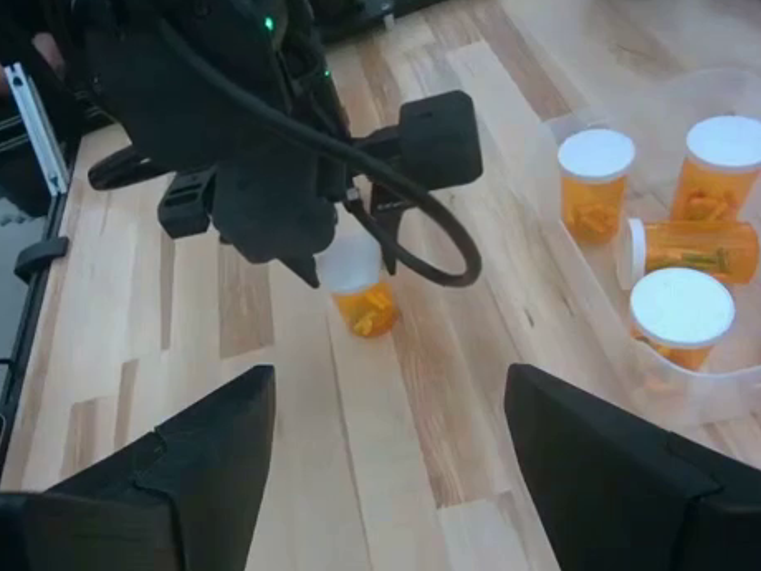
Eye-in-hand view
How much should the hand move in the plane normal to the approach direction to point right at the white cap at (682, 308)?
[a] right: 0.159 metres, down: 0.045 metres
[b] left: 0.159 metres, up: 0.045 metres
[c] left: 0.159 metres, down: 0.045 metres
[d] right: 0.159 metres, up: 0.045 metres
a
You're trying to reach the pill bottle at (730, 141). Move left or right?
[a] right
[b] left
a
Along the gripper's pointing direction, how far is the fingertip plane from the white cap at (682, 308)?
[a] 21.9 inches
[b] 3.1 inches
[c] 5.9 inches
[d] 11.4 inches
c
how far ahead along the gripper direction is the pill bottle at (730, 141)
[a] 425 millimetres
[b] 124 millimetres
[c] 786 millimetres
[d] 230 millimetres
d
